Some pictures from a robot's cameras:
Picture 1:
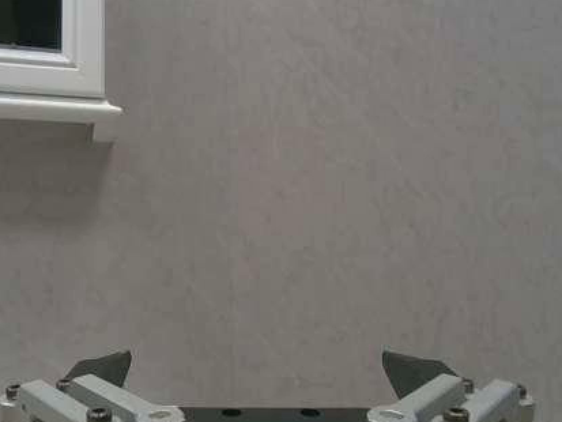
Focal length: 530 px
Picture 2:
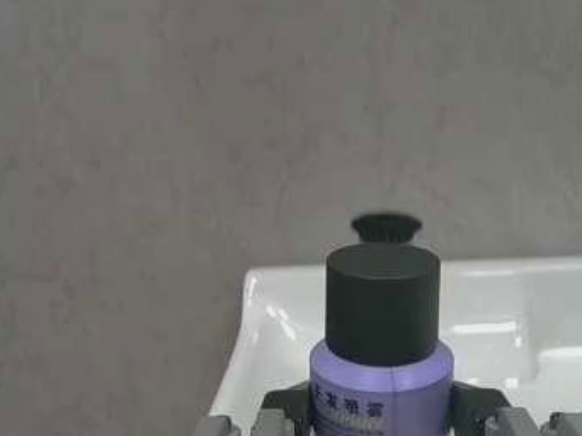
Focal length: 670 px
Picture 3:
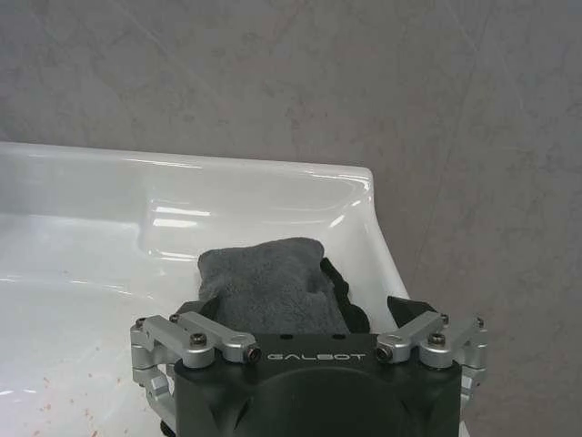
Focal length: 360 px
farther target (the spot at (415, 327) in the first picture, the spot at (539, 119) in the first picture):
The spot at (539, 119) in the first picture
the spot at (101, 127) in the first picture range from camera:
65.6 centimeters
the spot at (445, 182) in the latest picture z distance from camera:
36.7 centimeters
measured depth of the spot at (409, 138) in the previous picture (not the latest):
50.1 centimeters
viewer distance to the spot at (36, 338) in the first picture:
64.9 centimeters
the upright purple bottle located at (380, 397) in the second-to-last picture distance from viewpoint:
18.6 centimeters
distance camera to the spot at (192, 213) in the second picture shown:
52.1 centimeters
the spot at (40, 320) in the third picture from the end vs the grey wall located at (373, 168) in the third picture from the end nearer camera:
The spot at (40, 320) in the third picture from the end
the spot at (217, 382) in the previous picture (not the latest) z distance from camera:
55.1 centimeters
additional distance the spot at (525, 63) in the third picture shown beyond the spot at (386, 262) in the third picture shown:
5.5 centimeters
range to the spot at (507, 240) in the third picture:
39.9 centimeters
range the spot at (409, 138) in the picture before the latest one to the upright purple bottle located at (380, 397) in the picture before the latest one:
34.0 centimeters
